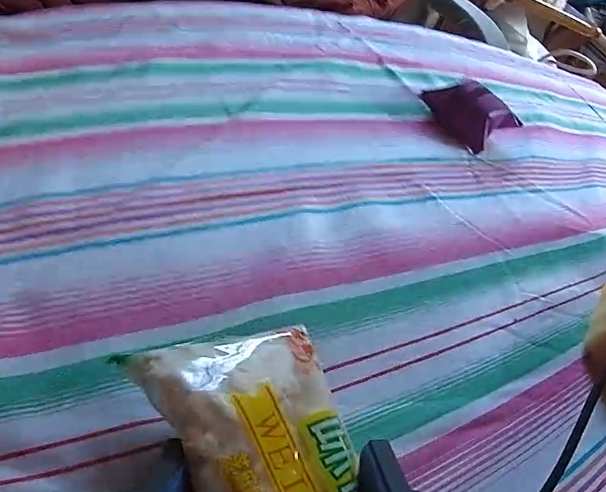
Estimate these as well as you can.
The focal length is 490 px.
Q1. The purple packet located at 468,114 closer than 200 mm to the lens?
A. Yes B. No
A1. B

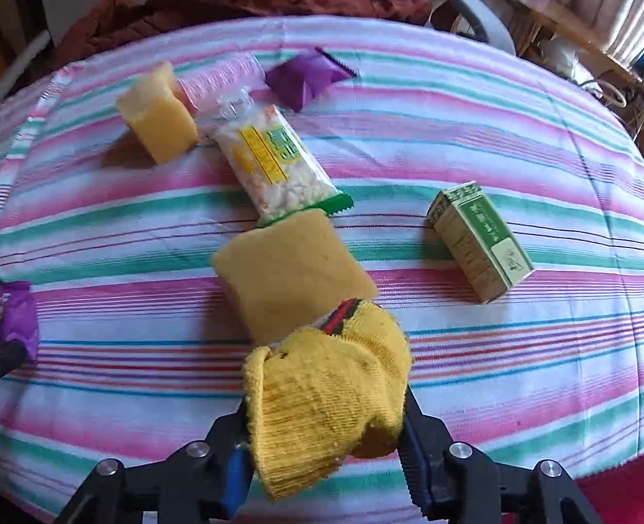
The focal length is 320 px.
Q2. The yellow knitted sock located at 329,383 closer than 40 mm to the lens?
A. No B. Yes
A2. A

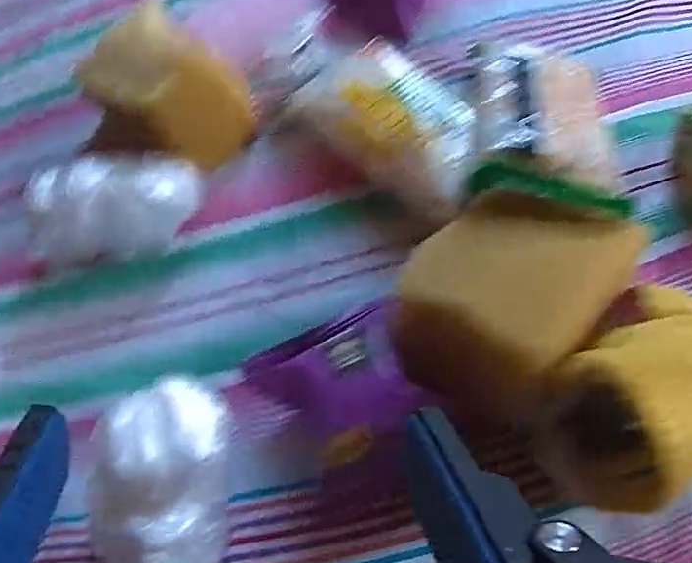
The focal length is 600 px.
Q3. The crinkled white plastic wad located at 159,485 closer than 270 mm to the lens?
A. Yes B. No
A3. A

